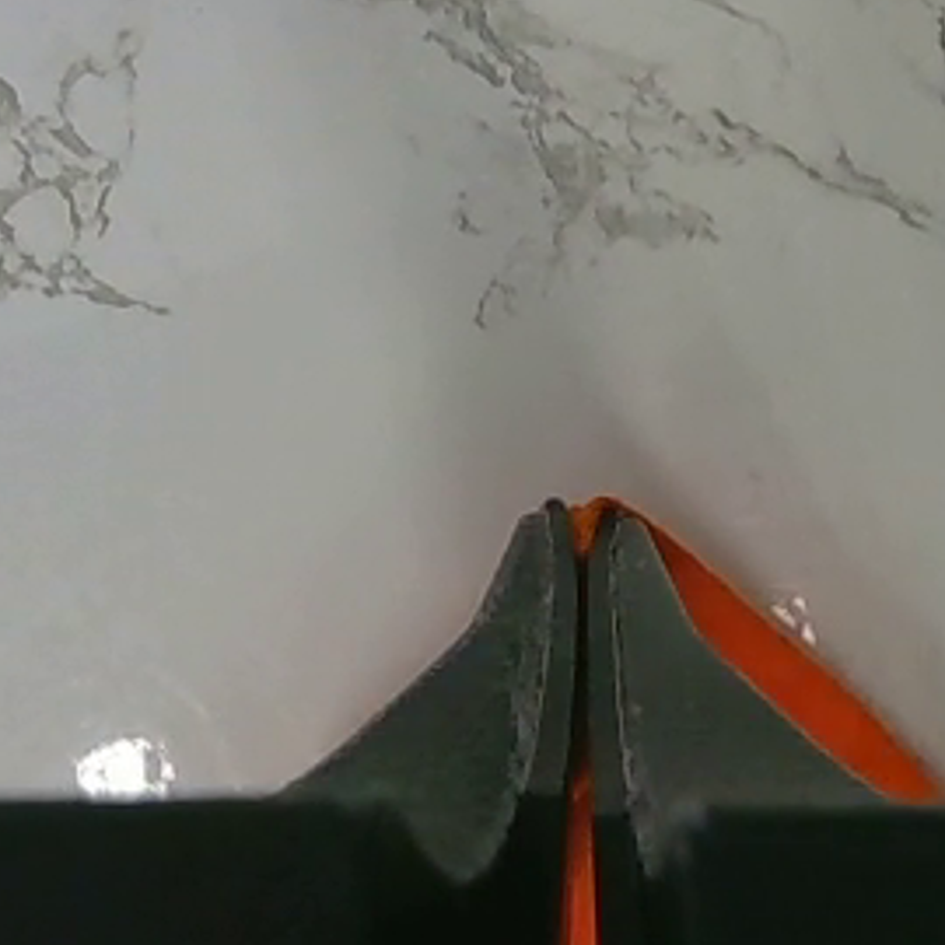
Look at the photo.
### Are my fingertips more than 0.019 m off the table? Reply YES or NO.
YES.

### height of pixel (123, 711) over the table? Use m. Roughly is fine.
About 0.00 m.

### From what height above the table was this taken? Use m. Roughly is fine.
About 0.18 m.

